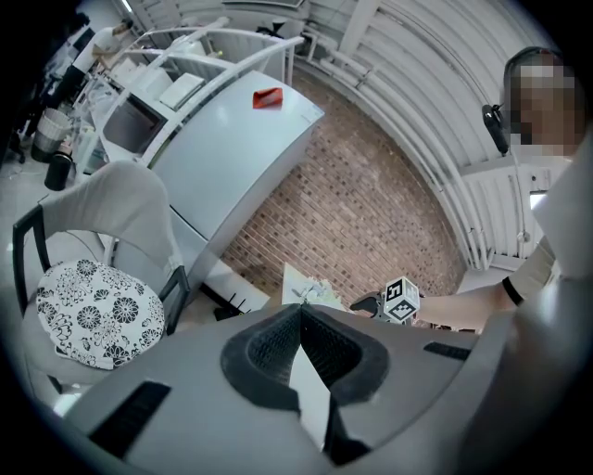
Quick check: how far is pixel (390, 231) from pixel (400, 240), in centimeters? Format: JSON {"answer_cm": 19.5}
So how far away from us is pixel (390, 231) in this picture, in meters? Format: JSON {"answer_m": 1.360}
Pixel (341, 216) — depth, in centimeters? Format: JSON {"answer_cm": 127.5}
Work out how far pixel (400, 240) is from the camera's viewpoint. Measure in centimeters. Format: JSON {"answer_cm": 138.7}
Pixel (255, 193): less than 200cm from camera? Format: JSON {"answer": true}
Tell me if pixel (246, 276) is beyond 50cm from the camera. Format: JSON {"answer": true}
